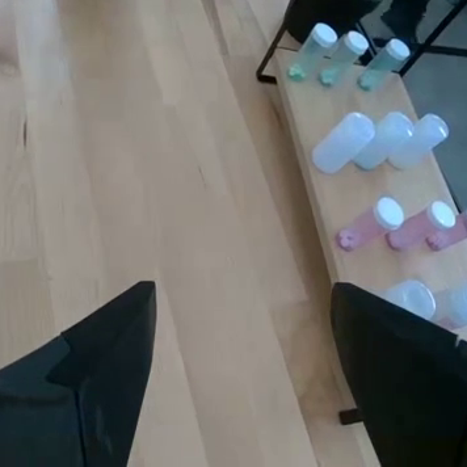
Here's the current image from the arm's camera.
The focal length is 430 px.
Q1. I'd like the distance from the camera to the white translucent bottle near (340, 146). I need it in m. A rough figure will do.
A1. The white translucent bottle near (340, 146) sits about 0.41 metres away.

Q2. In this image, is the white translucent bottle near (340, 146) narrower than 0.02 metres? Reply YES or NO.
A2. NO

